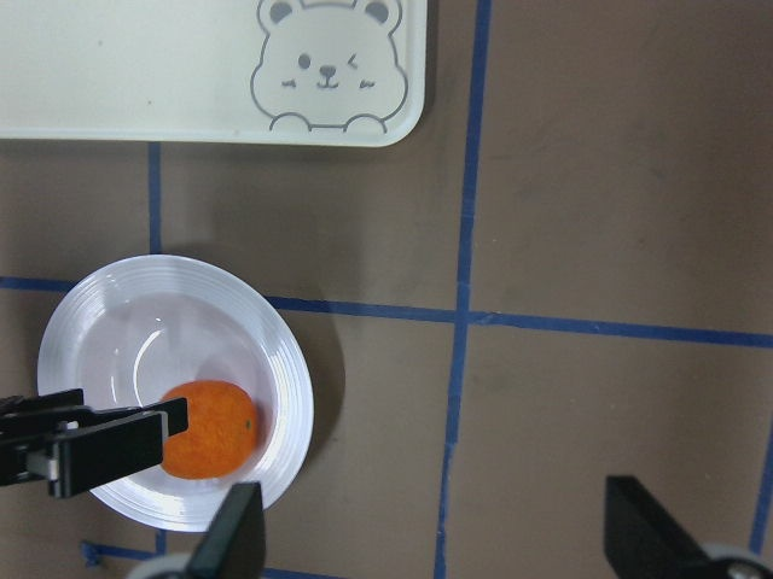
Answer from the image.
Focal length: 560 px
### Along the approach direction, how far must the gripper still advance to reach the tray at (182, 71)? A rough figure will do.
28 cm.

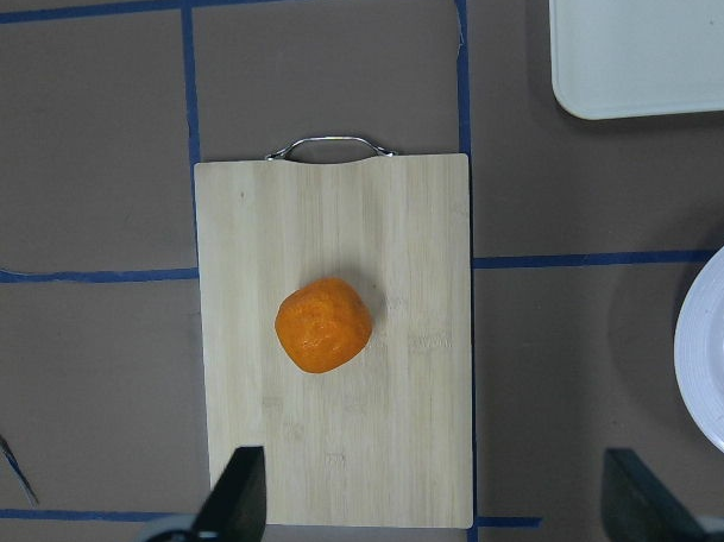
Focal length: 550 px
### Along the approach direction, how far must the gripper still advance to reach the orange at (323, 325)? A rough figure will do.
26 cm.

